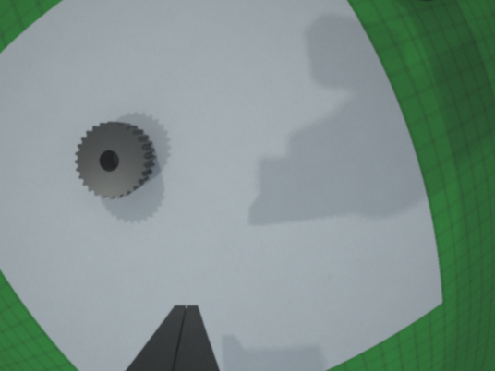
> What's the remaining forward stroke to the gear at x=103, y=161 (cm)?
5.8
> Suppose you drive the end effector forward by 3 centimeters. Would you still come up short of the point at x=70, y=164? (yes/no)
Yes
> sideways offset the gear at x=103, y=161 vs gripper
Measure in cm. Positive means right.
-4.9
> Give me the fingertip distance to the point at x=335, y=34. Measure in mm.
170
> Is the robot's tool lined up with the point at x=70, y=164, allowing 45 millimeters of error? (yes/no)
No
